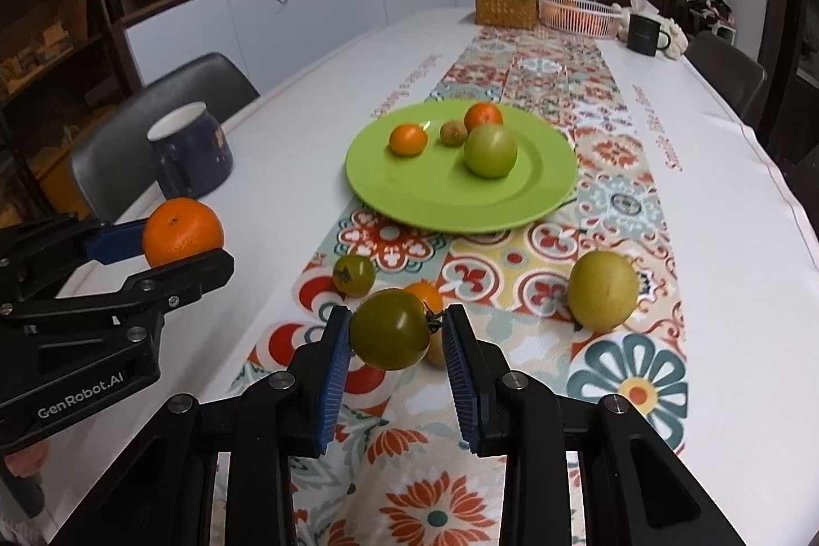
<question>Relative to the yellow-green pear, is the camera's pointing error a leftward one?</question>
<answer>Yes.</answer>
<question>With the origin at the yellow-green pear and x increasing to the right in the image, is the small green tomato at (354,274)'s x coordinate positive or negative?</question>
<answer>Negative.</answer>
